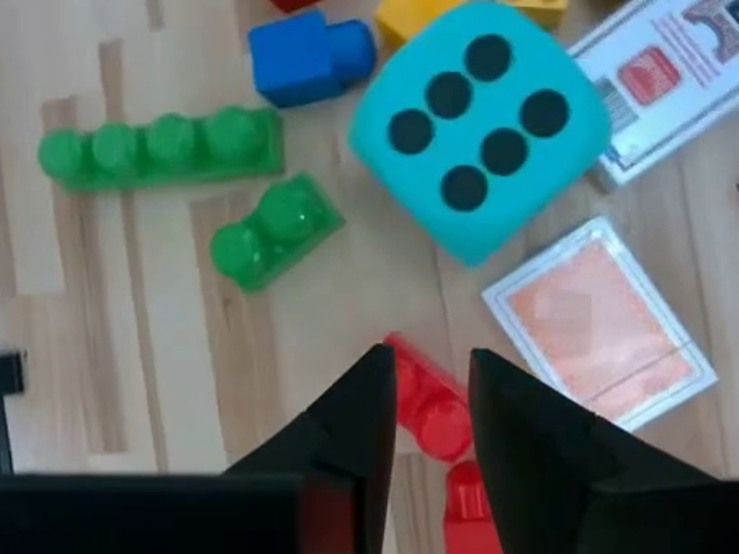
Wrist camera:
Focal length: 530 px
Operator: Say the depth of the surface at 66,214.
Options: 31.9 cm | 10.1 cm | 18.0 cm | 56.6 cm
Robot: 31.9 cm
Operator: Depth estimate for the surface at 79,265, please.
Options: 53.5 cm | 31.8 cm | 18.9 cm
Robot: 31.8 cm
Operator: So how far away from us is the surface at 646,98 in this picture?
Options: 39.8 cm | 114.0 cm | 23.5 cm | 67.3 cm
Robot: 23.5 cm
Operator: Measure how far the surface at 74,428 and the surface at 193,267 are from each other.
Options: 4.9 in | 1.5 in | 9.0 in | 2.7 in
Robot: 4.9 in
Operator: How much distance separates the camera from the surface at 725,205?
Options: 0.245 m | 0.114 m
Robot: 0.245 m
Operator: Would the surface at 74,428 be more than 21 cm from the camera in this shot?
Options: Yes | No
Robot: Yes
